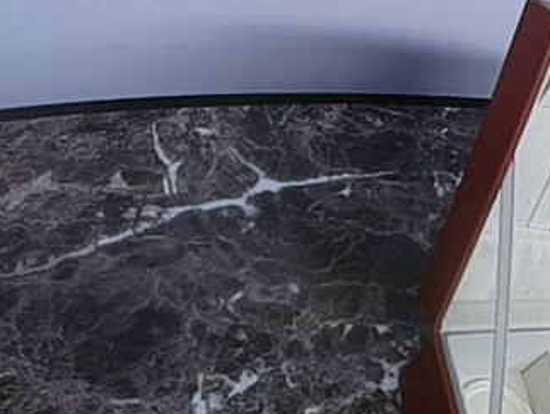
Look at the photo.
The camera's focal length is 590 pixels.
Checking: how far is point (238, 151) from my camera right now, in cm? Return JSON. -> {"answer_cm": 43.2}
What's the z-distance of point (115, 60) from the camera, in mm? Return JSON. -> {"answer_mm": 442}
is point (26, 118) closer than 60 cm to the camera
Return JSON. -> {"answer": true}
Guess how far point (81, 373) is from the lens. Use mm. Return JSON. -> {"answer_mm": 306}
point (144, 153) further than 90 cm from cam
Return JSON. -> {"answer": false}
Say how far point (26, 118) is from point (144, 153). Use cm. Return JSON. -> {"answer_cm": 10.1}
